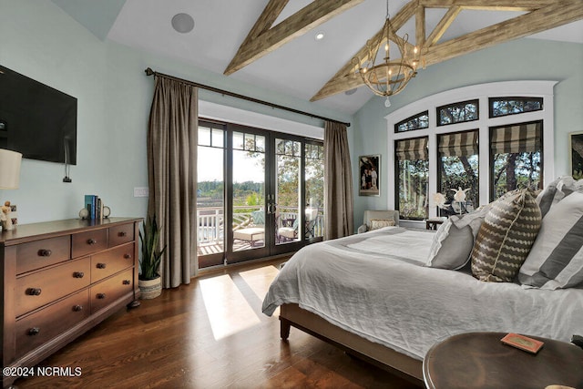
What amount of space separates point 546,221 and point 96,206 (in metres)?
3.27

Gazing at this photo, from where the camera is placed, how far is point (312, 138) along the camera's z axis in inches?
209

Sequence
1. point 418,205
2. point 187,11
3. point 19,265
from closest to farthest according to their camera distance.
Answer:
1. point 19,265
2. point 187,11
3. point 418,205

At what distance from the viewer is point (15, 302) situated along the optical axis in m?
1.58

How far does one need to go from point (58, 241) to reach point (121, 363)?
2.97 ft

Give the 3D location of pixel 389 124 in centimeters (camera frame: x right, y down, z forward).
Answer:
(190, -136, 548)

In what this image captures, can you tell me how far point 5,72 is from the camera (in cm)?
201

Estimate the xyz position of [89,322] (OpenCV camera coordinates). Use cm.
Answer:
(-152, 96, 212)

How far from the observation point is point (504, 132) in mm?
4316

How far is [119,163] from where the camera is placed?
10.4 feet

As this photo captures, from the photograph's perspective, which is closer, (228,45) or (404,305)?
(404,305)

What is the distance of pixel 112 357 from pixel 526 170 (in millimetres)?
5399

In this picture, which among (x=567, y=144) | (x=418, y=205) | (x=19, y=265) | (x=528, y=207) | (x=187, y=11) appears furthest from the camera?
(x=418, y=205)

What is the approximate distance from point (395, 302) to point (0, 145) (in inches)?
110

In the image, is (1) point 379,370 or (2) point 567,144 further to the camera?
(2) point 567,144

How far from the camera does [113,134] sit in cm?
313

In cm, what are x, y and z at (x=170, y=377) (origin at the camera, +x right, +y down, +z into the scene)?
(-73, 111, 172)

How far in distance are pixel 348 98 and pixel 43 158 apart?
4780mm

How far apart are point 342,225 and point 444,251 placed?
3946 millimetres

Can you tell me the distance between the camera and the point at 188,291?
325 cm

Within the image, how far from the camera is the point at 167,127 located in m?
3.38

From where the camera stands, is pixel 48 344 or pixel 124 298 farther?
pixel 124 298

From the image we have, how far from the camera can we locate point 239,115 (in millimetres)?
4152
